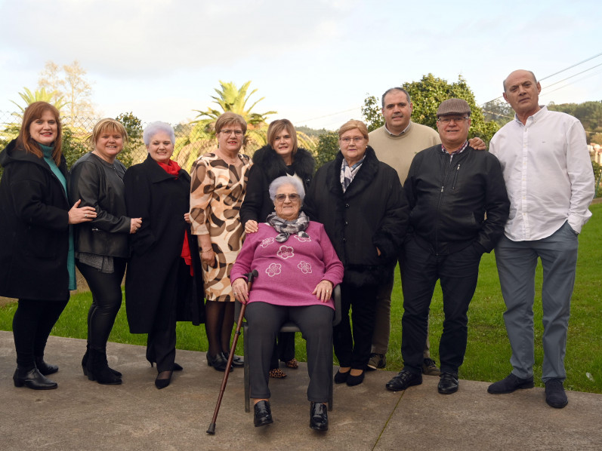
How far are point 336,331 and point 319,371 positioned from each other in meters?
0.76

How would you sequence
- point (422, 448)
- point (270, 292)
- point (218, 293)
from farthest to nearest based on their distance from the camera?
1. point (218, 293)
2. point (270, 292)
3. point (422, 448)

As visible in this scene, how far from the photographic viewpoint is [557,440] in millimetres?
3151

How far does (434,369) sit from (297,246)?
1.50 metres

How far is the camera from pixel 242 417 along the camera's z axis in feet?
11.7

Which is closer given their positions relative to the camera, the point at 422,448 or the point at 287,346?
the point at 422,448

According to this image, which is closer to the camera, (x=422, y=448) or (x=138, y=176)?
(x=422, y=448)

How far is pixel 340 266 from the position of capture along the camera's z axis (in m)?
3.84

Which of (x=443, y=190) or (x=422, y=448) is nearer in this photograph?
(x=422, y=448)

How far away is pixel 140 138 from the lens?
992 cm

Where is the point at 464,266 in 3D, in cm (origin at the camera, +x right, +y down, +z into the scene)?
(107, 27, 390)

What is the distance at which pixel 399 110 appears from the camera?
14.7 feet

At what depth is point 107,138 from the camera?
13.5ft

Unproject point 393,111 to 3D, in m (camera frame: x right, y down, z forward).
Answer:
(0.70, -0.86, 4.50)

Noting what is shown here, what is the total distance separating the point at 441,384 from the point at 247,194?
1854 millimetres

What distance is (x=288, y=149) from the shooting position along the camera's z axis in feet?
14.1

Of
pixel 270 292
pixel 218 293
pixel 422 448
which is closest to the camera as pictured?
pixel 422 448

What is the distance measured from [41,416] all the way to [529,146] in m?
3.46

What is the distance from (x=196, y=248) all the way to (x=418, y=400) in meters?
1.91

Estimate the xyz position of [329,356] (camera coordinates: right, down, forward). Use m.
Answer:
(0.17, 0.77, 3.48)

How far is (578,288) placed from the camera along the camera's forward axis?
7.89 meters

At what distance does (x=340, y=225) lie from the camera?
4013mm

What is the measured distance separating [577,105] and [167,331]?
261 ft
